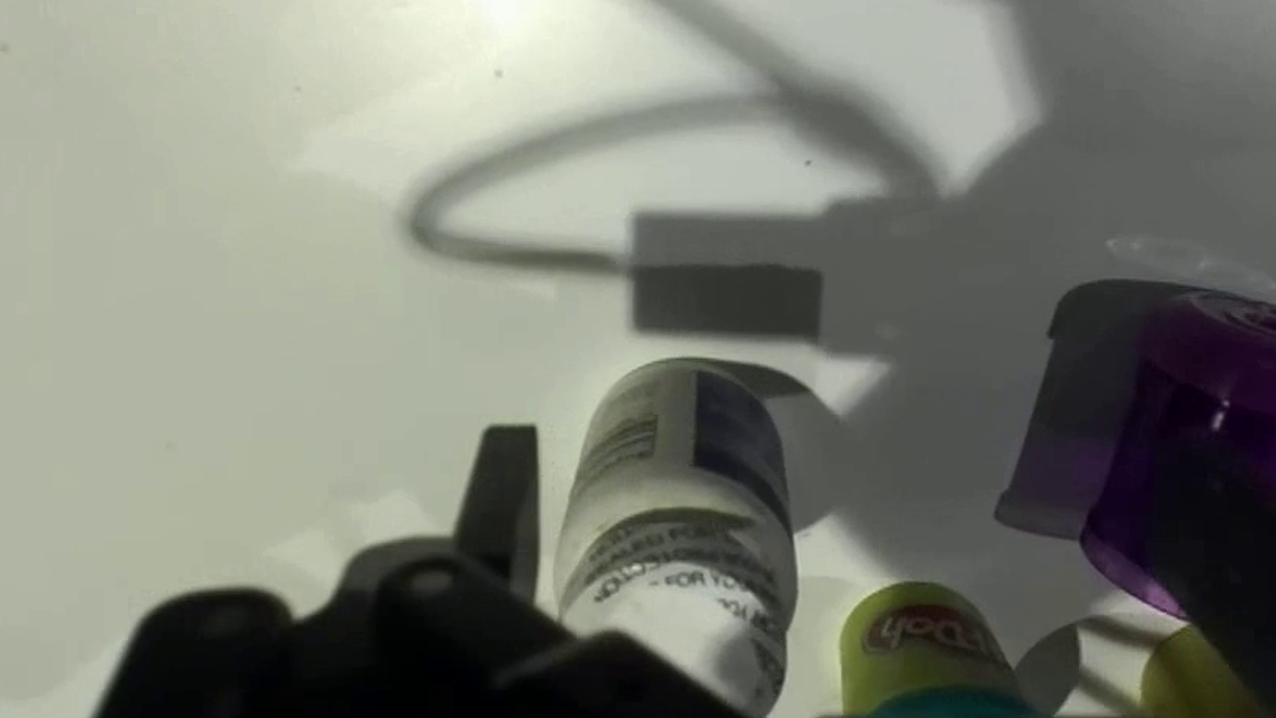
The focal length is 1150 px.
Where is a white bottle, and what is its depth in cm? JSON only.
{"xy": [673, 573], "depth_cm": 18.7}
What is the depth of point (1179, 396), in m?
0.229
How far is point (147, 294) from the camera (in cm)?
27.3
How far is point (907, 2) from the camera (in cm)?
24.0
